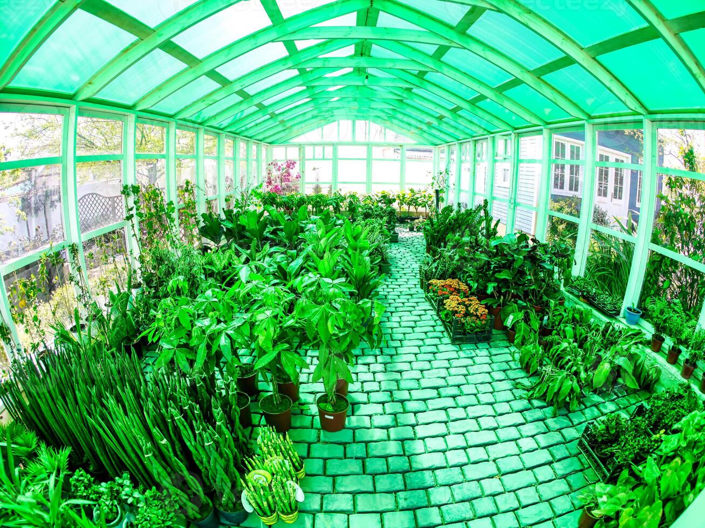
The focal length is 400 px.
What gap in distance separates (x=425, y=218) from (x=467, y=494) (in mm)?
11073

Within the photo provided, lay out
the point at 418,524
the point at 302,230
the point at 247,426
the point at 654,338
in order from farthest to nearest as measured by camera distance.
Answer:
the point at 302,230, the point at 654,338, the point at 247,426, the point at 418,524

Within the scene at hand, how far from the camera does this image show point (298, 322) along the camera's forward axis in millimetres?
2946

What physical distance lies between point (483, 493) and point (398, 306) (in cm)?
359

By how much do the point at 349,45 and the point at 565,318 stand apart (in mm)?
5112

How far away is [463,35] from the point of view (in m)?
4.81

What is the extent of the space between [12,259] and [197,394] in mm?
2378

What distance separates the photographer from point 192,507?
8.06ft

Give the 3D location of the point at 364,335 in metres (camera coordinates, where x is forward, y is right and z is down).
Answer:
(3.68, 0.12, 0.66)

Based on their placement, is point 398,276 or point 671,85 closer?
point 671,85

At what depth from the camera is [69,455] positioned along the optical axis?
2766 millimetres

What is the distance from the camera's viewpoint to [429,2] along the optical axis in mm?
4441

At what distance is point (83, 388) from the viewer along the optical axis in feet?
8.88

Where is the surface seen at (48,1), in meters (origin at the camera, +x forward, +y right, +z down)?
(2.74, -2.05, -1.78)

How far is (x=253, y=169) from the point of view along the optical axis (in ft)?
45.9

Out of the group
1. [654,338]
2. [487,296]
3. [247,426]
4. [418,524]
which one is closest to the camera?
[418,524]

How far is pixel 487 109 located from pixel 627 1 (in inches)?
193

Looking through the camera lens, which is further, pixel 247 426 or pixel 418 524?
pixel 247 426

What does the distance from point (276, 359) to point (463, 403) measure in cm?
195

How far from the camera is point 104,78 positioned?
4.19 meters

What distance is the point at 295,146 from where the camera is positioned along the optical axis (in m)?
15.9

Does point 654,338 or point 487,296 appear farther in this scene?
point 487,296

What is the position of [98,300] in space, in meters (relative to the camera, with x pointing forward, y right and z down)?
(5.32, -3.34, 0.49)
